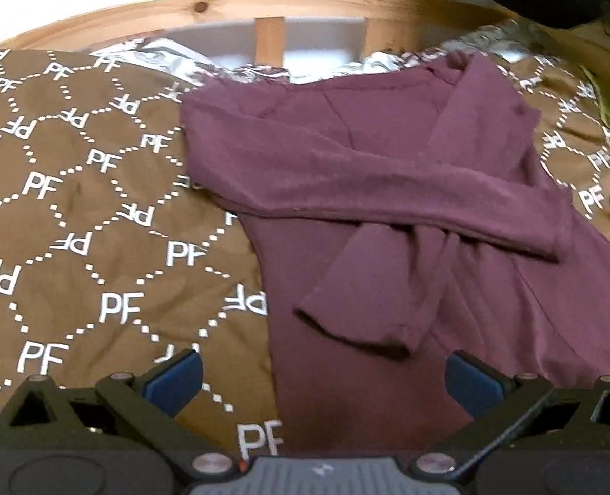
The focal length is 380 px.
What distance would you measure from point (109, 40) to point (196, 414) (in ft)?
1.75

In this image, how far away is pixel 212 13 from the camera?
482 mm

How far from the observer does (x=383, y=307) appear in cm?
26.4

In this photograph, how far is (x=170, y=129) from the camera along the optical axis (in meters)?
0.40

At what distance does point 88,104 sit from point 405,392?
424 millimetres

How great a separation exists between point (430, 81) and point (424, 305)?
33.0cm

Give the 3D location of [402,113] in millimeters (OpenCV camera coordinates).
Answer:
(113, -158, 417)

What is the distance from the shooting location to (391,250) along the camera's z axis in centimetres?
30.4

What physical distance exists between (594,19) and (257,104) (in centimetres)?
51.2

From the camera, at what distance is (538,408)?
0.07 meters

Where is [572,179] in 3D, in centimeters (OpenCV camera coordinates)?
(31.2, -8.4, 36.1)

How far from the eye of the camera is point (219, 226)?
0.33m

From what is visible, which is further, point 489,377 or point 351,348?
point 351,348

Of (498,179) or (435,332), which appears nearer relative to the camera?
(435,332)

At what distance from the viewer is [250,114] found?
15.93 inches

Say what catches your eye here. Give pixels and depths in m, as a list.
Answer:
- wooden bed rail [270,5]: 0.498 m

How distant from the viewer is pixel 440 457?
0.189 feet
